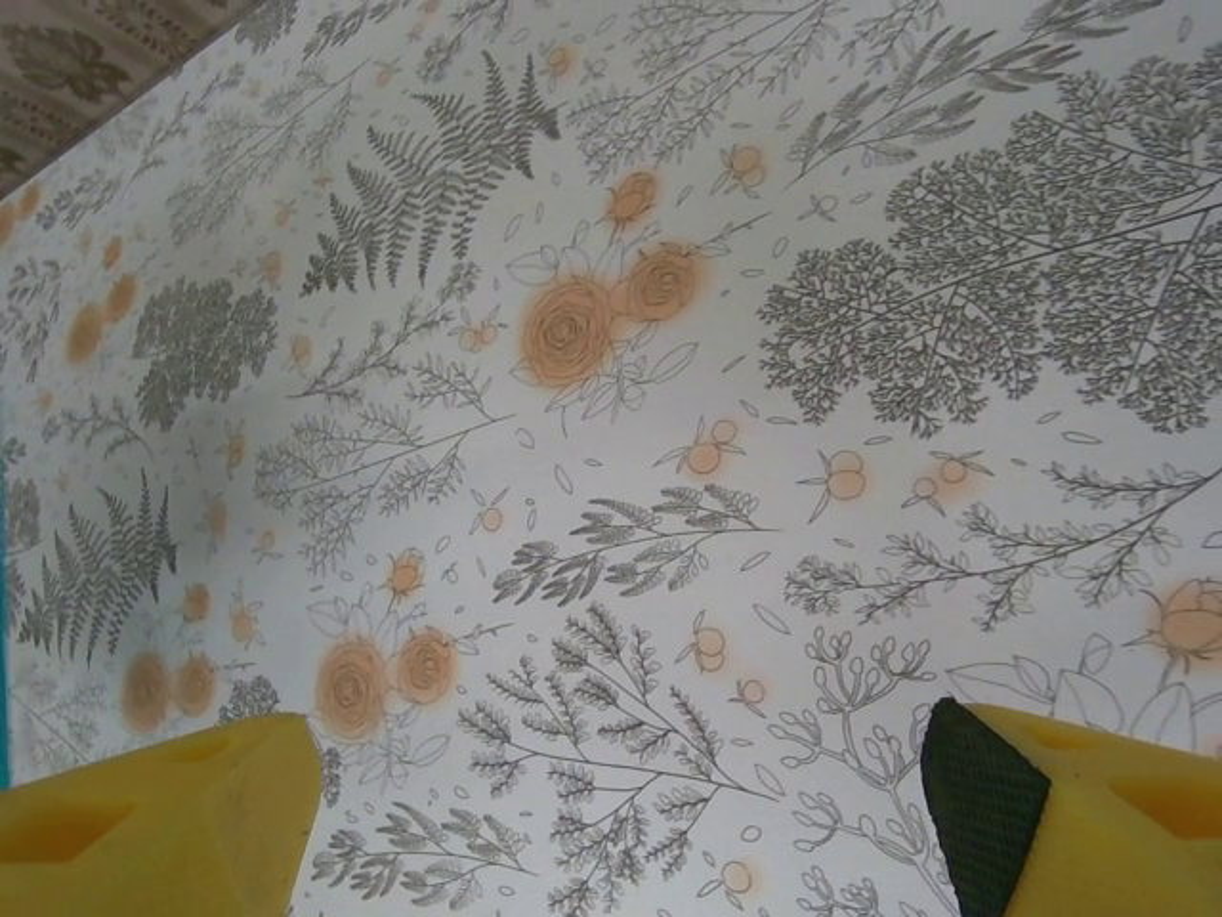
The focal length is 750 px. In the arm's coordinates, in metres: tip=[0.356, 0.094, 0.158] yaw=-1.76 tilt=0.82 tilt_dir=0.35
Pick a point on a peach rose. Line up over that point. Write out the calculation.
Peach rose: pixel (566, 335)
Going straight down, the gripper lands at: (864, 679)
Offset right in the image ≈ -0.099 m
Offset up in the image ≈ 0.127 m
Image right, in the arm's axes = (cos(yaw), sin(yaw)) = (cos(-1.76), sin(-1.76)) = (-0.188, -0.982)
Image up, in the arm's axes = (-sin(yaw), cos(yaw)) = (0.982, -0.188)
Move = offset right × image right + offset up × image up = -0.099 × (-0.188, -0.982) + 0.127 × (0.982, -0.188) = (0.143, 0.073) m
Goal = tip + move = (0.356, 0.094) + (0.143, 0.073) = (0.499, 0.167) m
Distance to move = √(0.143² + 0.073²) = 0.161 m
Lined up already (within 0.02 m)? 0.161 ≥ 0.02, so no
